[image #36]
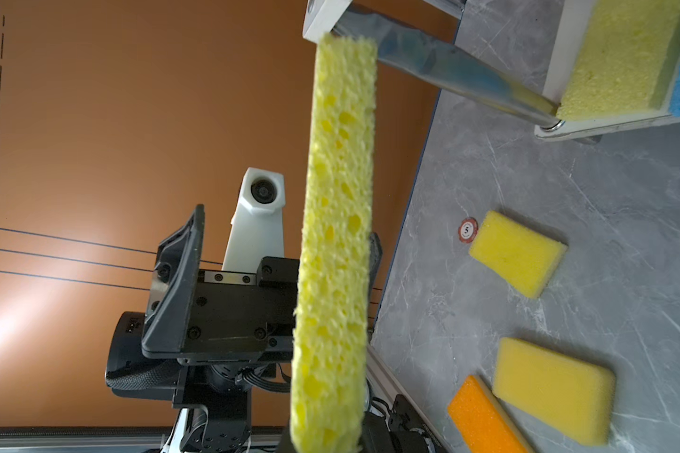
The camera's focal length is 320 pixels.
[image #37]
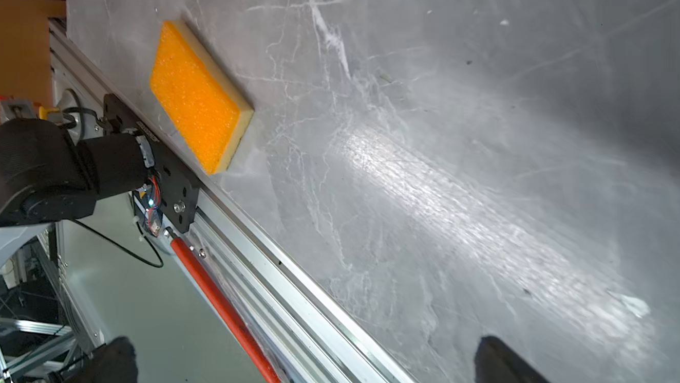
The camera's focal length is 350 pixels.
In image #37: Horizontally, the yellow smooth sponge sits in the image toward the left.
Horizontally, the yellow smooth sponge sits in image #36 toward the right.
